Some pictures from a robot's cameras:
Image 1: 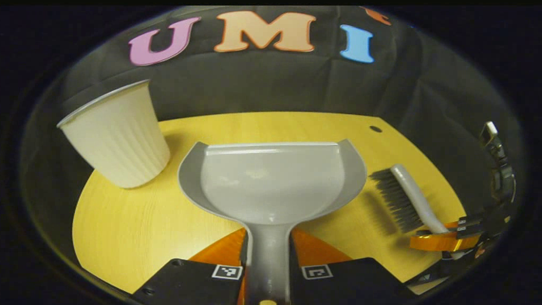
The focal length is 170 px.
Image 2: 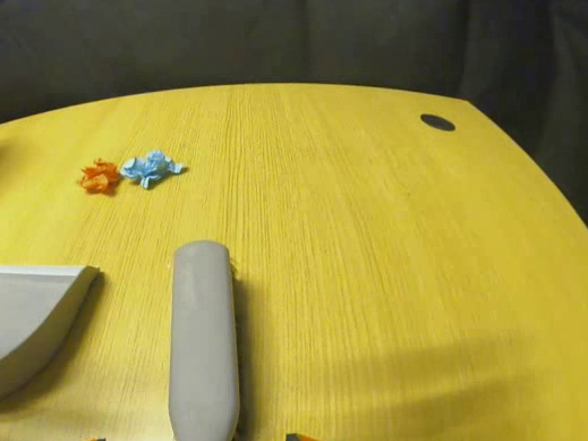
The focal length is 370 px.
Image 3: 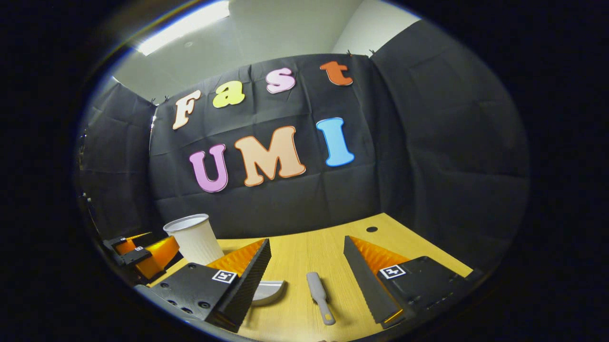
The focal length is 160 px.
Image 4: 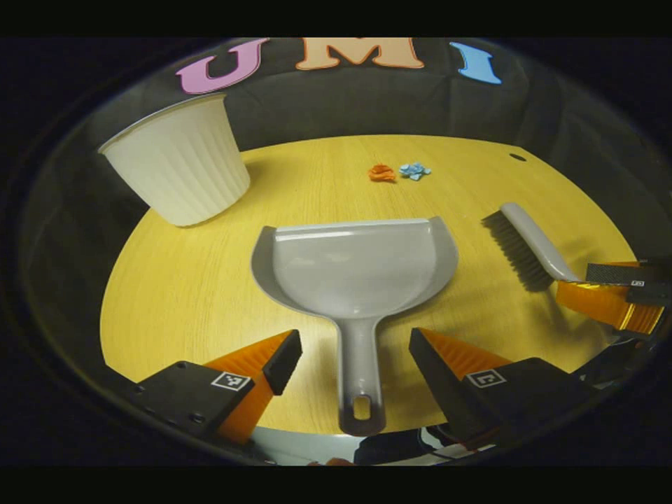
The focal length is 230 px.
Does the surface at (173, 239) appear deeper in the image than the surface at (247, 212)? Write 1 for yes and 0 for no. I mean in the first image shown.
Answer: 1
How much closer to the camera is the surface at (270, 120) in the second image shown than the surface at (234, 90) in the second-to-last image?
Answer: 9.3 cm
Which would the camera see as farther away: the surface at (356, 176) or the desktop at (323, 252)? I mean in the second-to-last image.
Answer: The surface at (356, 176)
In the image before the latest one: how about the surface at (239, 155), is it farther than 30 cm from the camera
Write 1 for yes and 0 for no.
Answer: 1
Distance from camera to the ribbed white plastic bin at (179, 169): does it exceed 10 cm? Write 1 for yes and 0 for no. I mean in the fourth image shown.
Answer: 1
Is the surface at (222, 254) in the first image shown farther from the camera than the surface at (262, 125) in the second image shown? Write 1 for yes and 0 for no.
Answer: 0
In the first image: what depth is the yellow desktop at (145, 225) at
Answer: 19.9 cm
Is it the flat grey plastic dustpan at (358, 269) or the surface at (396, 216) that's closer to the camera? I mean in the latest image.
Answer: The flat grey plastic dustpan at (358, 269)
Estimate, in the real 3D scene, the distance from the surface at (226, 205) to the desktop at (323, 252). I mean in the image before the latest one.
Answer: 50.5 cm
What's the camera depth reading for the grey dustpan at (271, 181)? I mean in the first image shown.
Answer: 17.3 cm
